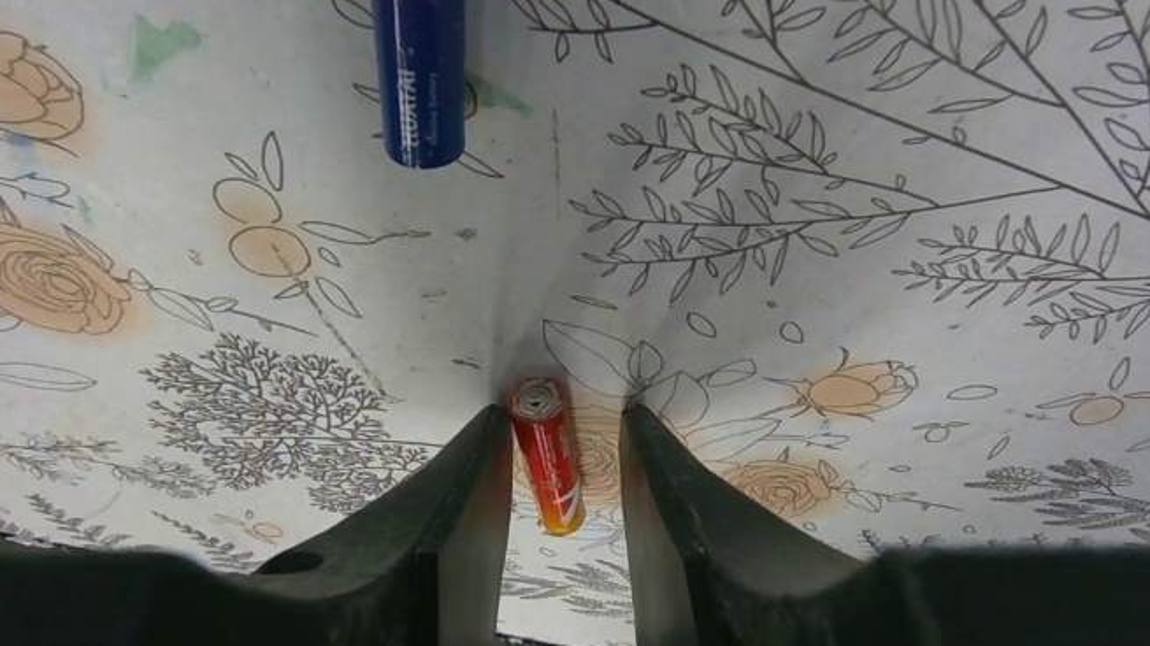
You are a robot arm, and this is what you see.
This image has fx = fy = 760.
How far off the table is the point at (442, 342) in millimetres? 0 mm.
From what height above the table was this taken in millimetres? 87 mm.
